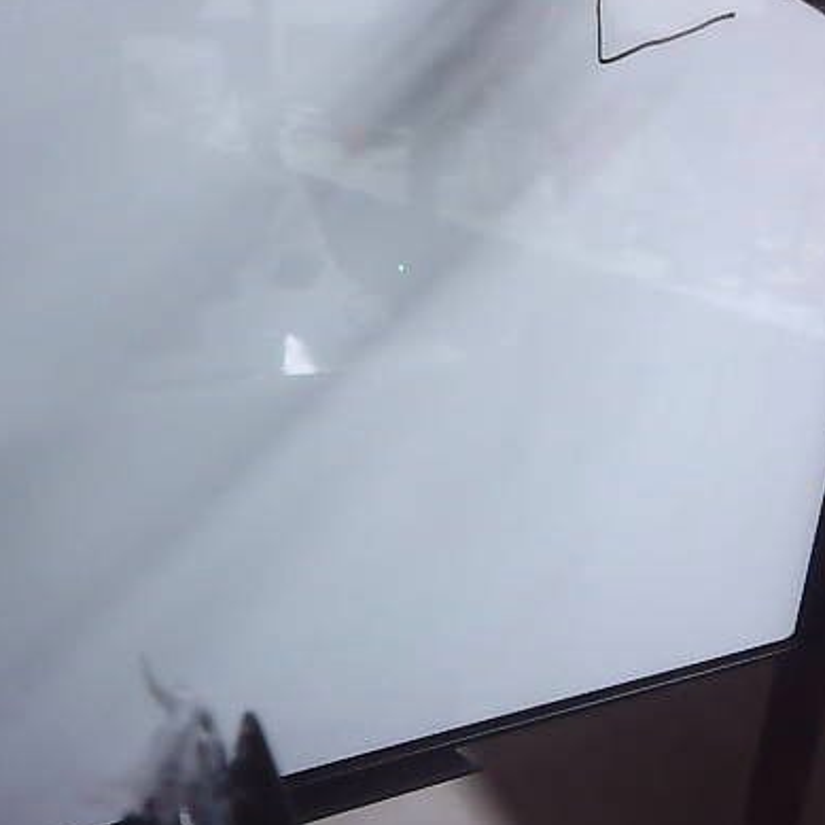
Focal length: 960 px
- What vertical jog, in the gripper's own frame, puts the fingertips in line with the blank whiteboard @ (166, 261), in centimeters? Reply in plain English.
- The gripper's vertical error to the blank whiteboard @ (166, 261), expressed in its own frame, is 10.8 centimeters down.
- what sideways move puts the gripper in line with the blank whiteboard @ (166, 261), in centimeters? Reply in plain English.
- Compared with the fingertips, the blank whiteboard @ (166, 261) sits off to the side by 6.9 centimeters to the left.
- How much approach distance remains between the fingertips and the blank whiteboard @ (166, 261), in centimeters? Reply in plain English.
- Measured along the approach axis, the fingertips are short of the blank whiteboard @ (166, 261) by 37.9 centimeters.
